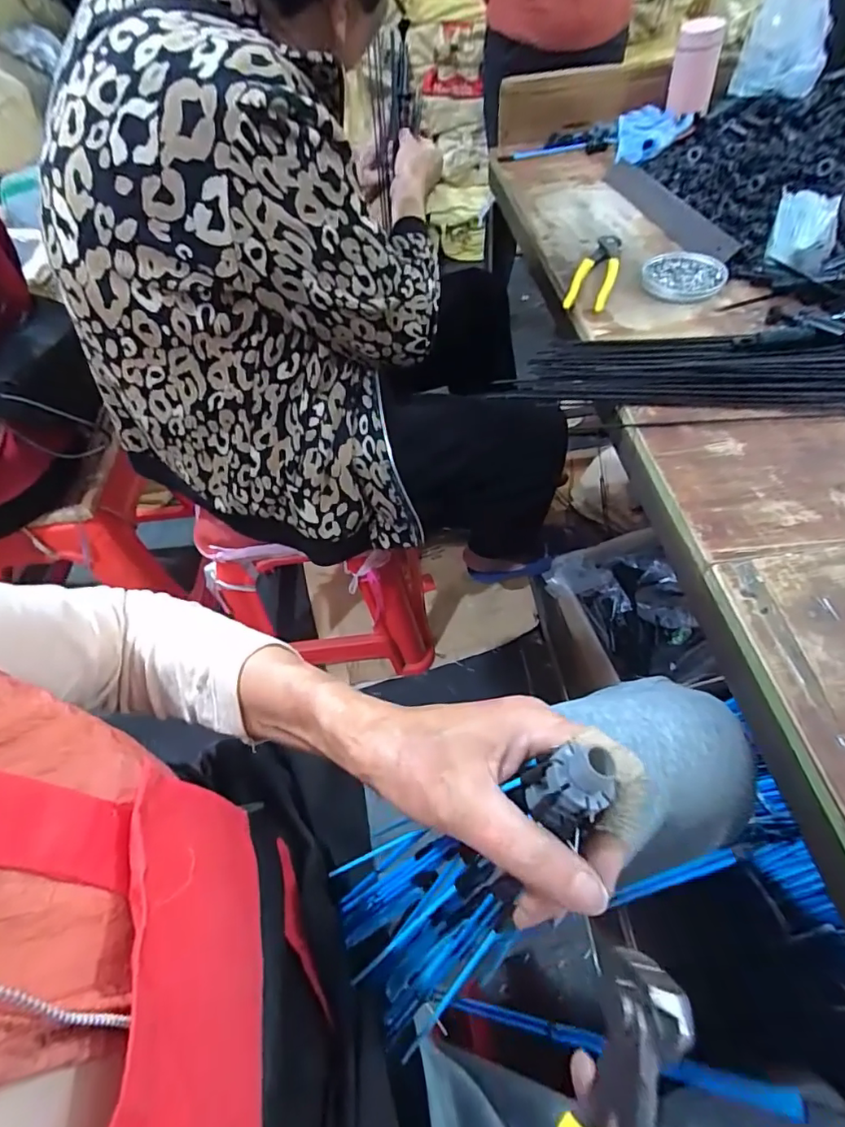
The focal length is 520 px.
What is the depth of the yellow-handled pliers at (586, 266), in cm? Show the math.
Edge pixels: (603, 236), (571, 310)
True span across the line of sight ≈ 9.8 cm
Apparent span = sqrt((603 - 571)^2 + (310 - 236)^2) = 81 px
Distance = focal length * true span / apparent span = 520 * 9.8 / 81 = 62.9 cm
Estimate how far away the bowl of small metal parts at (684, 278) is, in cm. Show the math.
Edge pixels: (641, 273), (728, 281)
True span across the line of sight ≈ 10.2 cm
Apparent span = sqrt((728 - 641)^2 + (281 - 273)^2) = 87 px
Distance = focal length * true span / apparent span = 520 * 10.2 / 87 = 61.0 cm
